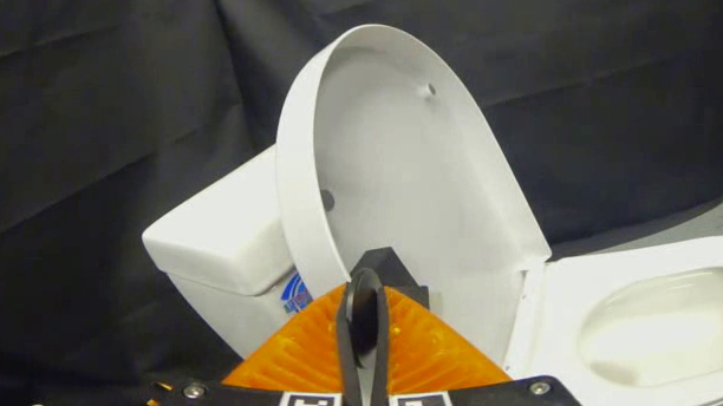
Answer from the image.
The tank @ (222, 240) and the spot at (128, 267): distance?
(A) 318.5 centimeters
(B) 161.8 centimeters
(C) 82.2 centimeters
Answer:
(C) 82.2 centimeters
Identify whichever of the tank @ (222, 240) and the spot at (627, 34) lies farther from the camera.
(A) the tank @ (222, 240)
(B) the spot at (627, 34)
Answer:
(B) the spot at (627, 34)
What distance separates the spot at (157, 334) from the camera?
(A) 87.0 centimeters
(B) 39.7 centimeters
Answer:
(A) 87.0 centimeters
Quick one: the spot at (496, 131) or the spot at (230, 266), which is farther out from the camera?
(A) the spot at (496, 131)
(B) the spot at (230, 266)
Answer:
(A) the spot at (496, 131)
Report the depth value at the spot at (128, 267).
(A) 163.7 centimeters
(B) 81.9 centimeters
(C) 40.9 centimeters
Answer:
(B) 81.9 centimeters
